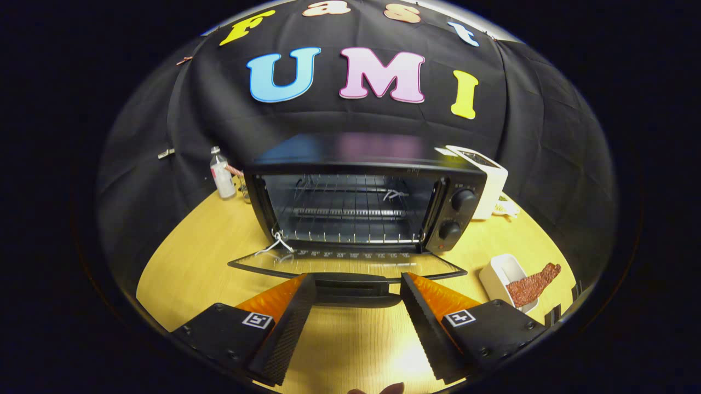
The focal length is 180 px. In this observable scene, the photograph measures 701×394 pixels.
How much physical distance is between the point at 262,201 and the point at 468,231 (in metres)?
0.42

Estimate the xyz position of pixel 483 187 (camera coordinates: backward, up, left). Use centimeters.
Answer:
(-21.0, 2.7, -18.4)

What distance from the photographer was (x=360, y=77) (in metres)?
0.54

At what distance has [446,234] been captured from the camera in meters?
0.25

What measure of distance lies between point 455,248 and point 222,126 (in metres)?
0.96

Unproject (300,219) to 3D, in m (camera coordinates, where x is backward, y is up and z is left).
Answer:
(-0.352, -0.035, 0.113)

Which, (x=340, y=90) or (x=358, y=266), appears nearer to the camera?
(x=358, y=266)

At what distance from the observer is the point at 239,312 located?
0.198 ft

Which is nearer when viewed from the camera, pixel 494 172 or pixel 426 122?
pixel 494 172

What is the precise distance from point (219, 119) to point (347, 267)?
84.2 centimetres

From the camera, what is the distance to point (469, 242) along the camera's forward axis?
325mm

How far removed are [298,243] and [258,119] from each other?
2.119 ft

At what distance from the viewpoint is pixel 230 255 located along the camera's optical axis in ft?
0.93

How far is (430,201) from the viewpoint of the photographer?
0.788 feet

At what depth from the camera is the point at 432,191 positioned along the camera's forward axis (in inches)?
9.26

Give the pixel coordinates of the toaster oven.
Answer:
(361, 197)

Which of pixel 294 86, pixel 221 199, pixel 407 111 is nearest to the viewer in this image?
pixel 221 199

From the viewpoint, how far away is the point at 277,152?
0.25m
